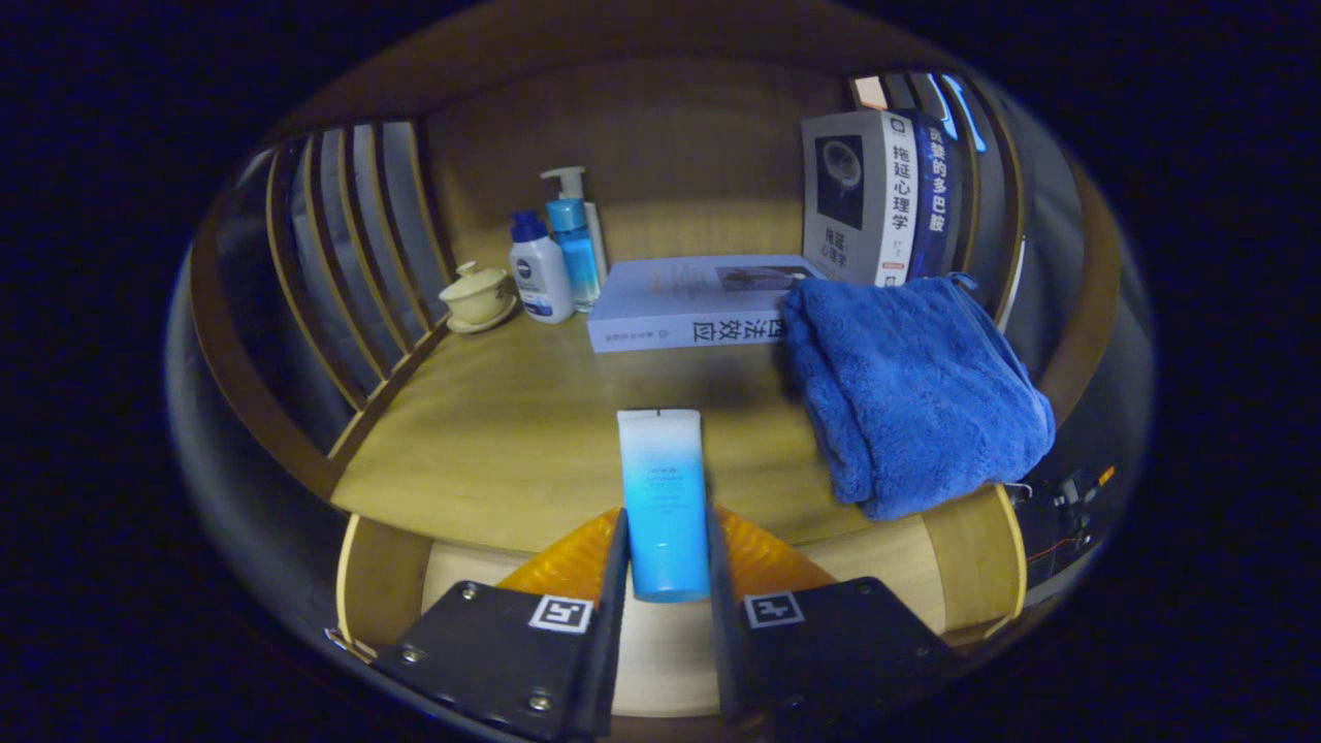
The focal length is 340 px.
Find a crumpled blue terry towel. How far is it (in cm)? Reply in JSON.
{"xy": [913, 392], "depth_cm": 13.5}
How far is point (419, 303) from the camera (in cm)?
29.9
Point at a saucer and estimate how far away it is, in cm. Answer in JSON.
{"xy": [474, 328], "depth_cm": 33.2}
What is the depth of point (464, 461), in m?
0.20
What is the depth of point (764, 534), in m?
0.11
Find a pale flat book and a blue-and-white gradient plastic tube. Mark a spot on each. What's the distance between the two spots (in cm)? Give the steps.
Pale flat book: pixel (685, 304), depth ≈ 27.7 cm
Blue-and-white gradient plastic tube: pixel (664, 507), depth ≈ 12.8 cm
Gap across the image ≈ 13.5 cm
Depth gap = 27.7 - 12.8 = 14.9 cm
Distance = √(gap across the image² + depth gap²) = √(13.5² + 14.9²) = 20.1 cm
